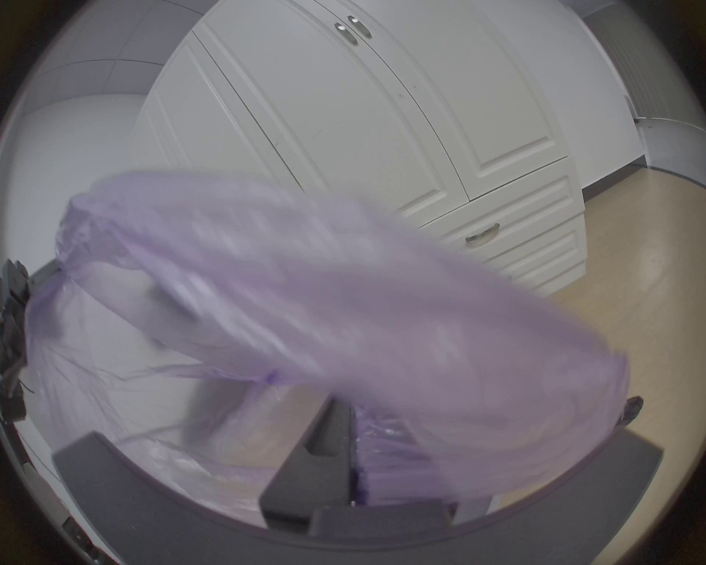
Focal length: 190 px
[INFO] pixel (331, 158) z-depth: 0.476 m
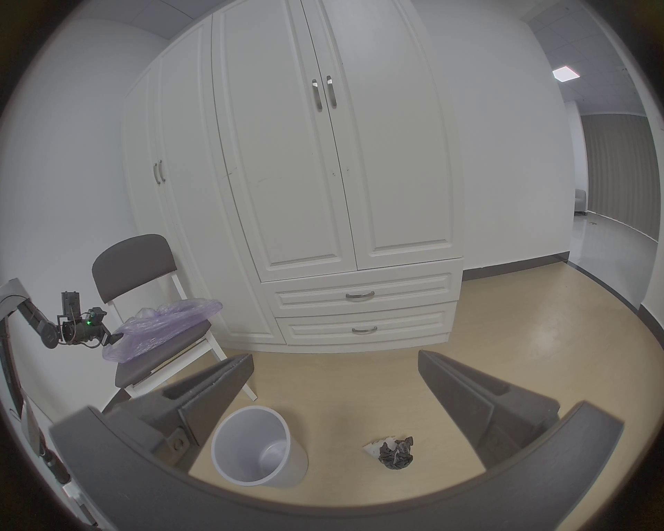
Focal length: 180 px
[INFO] pixel (352, 174) z-depth: 0.519 m
